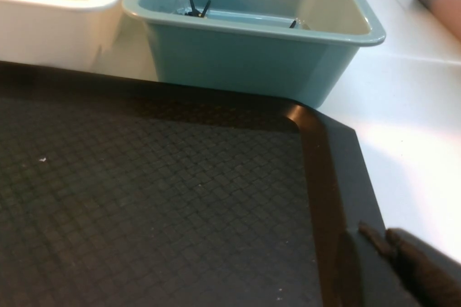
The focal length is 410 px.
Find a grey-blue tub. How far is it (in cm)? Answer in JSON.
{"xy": [251, 57], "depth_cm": 36.9}
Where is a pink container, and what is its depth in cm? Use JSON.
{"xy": [459, 11], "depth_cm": 58.6}
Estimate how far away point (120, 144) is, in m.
0.349
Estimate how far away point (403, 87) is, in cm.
47.4
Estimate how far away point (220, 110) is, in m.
0.400
